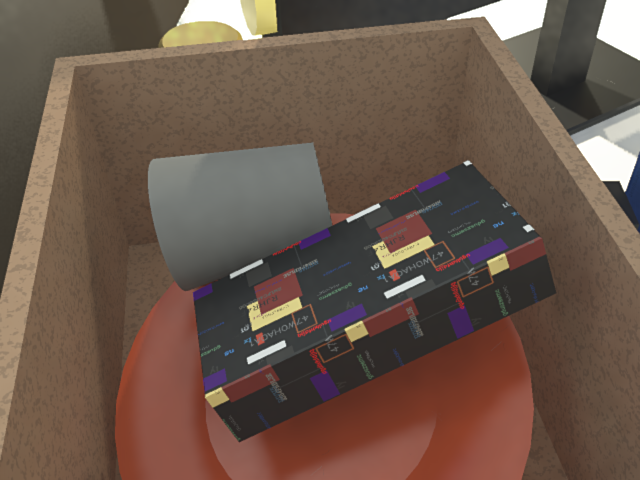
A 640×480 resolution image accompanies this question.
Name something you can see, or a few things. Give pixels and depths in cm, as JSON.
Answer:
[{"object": "box", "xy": [365, 298], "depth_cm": 33.5}]

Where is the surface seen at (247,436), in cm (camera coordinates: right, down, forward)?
(-3.6, 9.7, 34.6)

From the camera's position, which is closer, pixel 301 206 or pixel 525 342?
pixel 301 206

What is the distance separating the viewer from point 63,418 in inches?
13.49

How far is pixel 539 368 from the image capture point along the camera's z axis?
17.58 inches

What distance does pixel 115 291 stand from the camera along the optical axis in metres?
0.504

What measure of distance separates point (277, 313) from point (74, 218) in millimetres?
146

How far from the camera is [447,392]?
0.392 meters

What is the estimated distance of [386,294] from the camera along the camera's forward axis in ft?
1.088

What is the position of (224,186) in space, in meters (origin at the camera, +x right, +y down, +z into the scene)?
(-0.052, -0.029, 0.379)

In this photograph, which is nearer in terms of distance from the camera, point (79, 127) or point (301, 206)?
point (301, 206)

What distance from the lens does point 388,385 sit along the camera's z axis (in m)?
0.400

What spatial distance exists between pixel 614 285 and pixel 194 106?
30.5cm

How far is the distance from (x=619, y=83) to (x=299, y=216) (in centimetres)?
49.4

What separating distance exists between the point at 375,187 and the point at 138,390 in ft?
0.863

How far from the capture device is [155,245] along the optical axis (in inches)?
22.84

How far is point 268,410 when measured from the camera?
340 millimetres

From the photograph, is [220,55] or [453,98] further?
[453,98]
